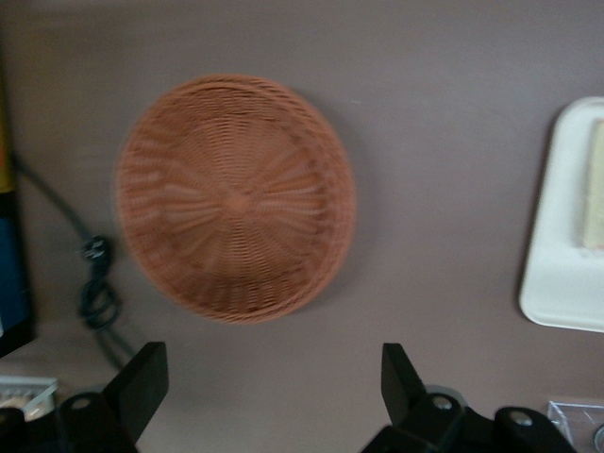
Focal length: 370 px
Along the camera's viewing axis, the basket seen at 238,202 is 47.0cm out.
The estimated width of the basket seen at 238,202 is 29.0cm.
